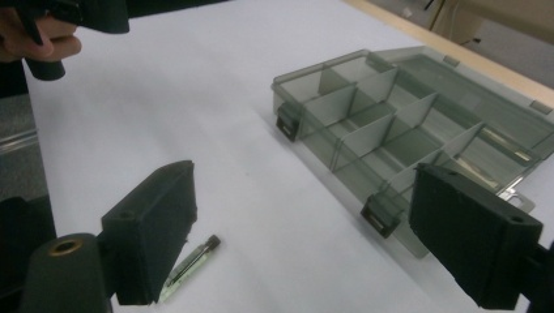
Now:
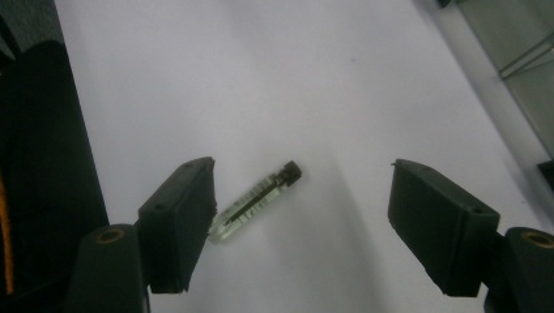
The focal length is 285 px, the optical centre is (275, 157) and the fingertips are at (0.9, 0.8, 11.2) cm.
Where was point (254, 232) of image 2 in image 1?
[189, 289]
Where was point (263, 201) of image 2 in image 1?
[194, 265]
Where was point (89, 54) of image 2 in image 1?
[65, 187]
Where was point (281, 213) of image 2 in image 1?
[209, 271]
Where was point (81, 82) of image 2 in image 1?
[56, 200]
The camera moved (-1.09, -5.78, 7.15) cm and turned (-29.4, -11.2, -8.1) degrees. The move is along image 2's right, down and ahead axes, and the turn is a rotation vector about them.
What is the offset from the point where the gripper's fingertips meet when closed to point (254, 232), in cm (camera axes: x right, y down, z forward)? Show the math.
In image 1: (189, 289)
Lens distortion: small
Corrected for the turn = (189, 289) rotated by (29.4, 11.2, 8.1) degrees = (247, 125)
Shift in y = 125 − 232 = -107 px
Pixels from centre = 125 − 157 = -32 px
Depth = (focal length × move down − pixels from centre × move ahead) / shift = (285 × (-5.78) − (-32) × 7.15) / (-107) = (-1647.3 − (-228.8)) / (-107) = -1418.5 / (-107) = 13.3 cm
Right of the camera = (x − centre x) × depth / focal length = (254 − 275) × 13.3 / 285 = -1.0 cm
Down from the camera = (y − centre y) × depth / focal length = (232 − 157) × 13.3 / 285 = 3.5 cm
From the fingertips = (right, down, depth) − fingertips = (-1.0, 3.5, 13.3) − (0.9, 0.8, 11.2) = (-1.9, 2.7, 2.1) cm
If I closed now, would that point be between the fingertips? no
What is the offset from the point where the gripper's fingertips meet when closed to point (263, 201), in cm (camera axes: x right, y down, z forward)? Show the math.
In image 1: (194, 265)
Lens distortion: small
Corrected for the turn = (194, 265) rotated by (29.4, 11.2, 8.1) degrees = (252, 105)
Shift in y = 105 − 201 = -96 px
Pixels from centre = 105 − 157 = -52 px
Depth = (focal length × move down − pixels from centre × move ahead) / shift = (285 × (-5.78) − (-52) × 7.15) / (-96) = (-1647.3 − (-371.8)) / (-96) = -1275.5 / (-96) = 13.3 cm
Right of the camera = (x − centre x) × depth / focal length = (263 − 275) × 13.3 / 285 = -0.6 cm
Down from the camera = (y − centre y) × depth / focal length = (201 − 157) × 13.3 / 285 = 2.1 cm
From the fingertips = (right, down, depth) − fingertips = (-0.6, 2.1, 13.3) − (0.9, 0.8, 11.2) = (-1.5, 1.3, 2.1) cm
If I closed now, would that point be between the fingertips? no
